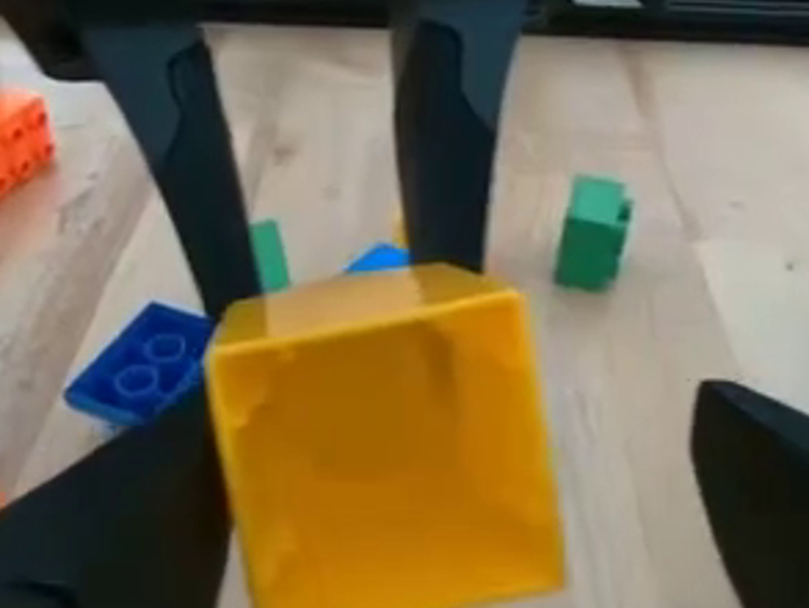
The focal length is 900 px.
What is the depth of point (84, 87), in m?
0.467
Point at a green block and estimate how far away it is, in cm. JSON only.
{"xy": [597, 214], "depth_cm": 32.9}
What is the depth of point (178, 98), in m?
0.120
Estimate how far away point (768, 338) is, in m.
0.324
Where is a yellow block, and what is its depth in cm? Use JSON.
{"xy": [371, 368], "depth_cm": 8.2}
